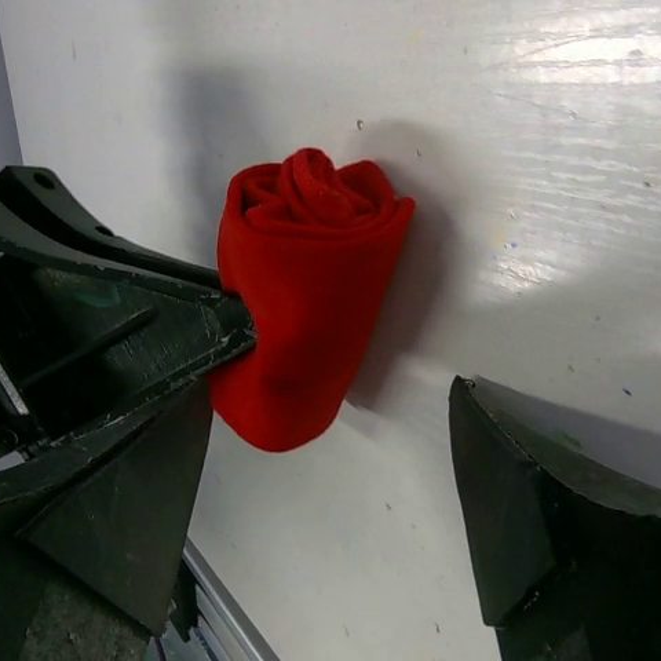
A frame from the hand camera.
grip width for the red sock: 5 cm
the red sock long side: 9 cm
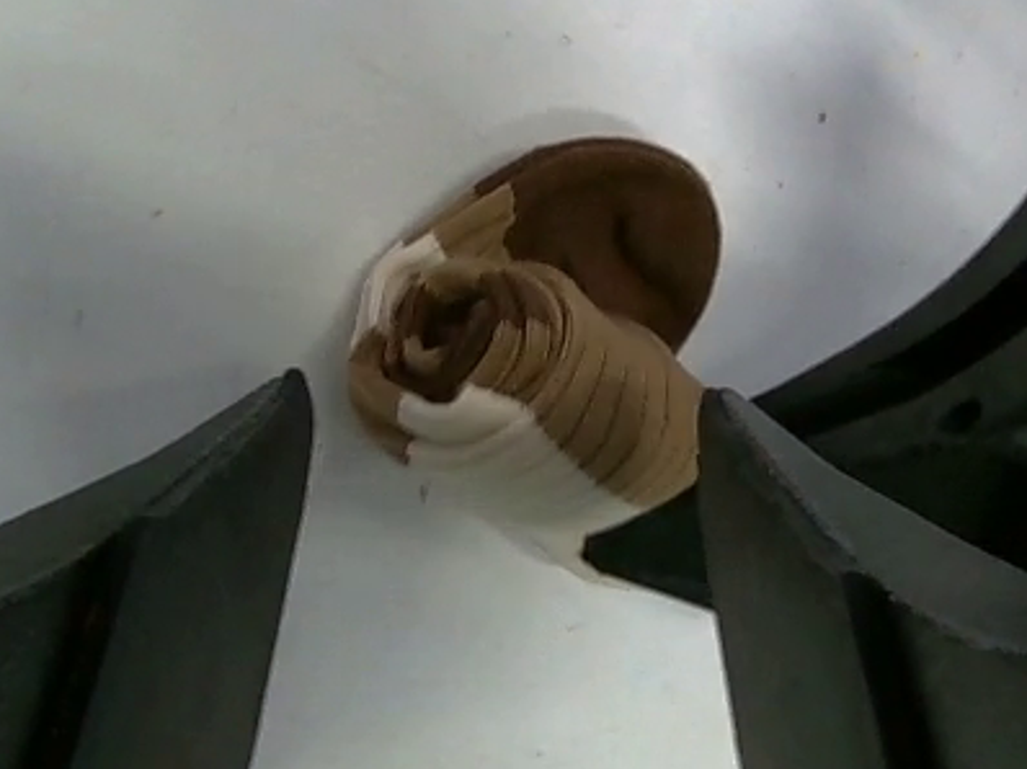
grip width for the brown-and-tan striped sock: 6 cm
